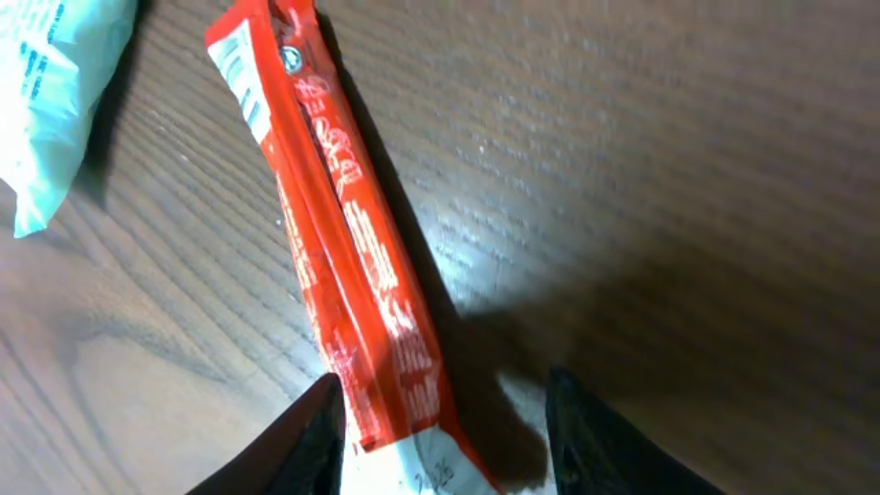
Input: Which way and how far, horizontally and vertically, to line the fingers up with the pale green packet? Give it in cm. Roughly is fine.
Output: left: 11 cm; up: 7 cm
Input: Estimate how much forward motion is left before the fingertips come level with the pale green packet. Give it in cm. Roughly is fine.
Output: 7 cm
